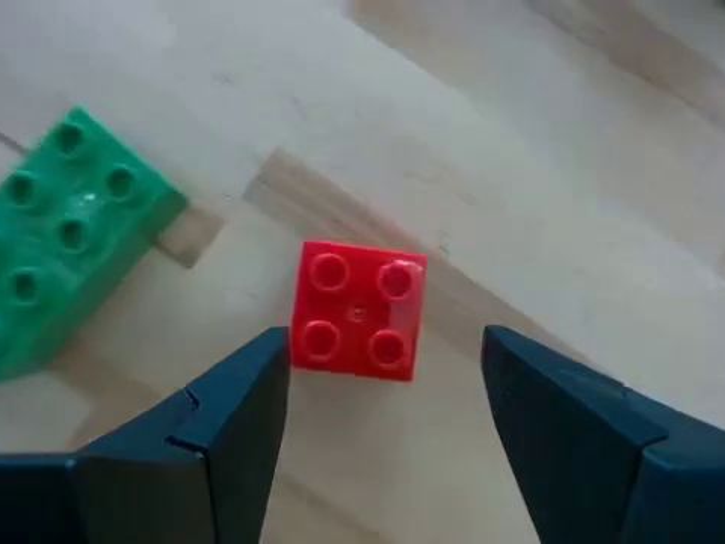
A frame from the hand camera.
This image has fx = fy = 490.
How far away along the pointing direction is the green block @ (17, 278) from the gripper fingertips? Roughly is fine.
roughly 1 cm
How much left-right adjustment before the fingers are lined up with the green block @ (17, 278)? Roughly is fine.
9 cm left
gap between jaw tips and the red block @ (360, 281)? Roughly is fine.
roughly 2 cm
